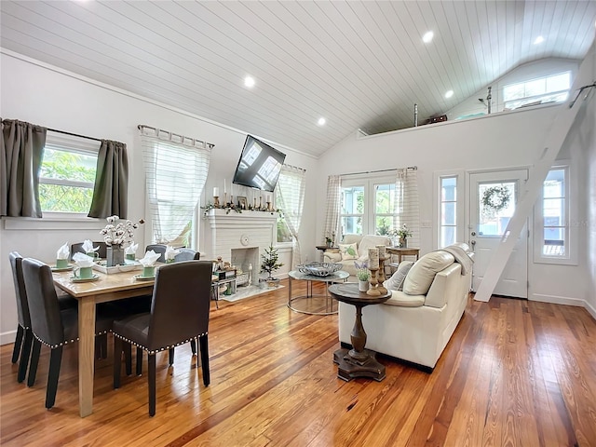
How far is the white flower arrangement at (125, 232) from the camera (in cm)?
241.4
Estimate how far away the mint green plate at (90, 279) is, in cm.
199.6
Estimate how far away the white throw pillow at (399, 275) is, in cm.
281.9
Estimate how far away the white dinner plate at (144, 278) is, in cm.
205.1
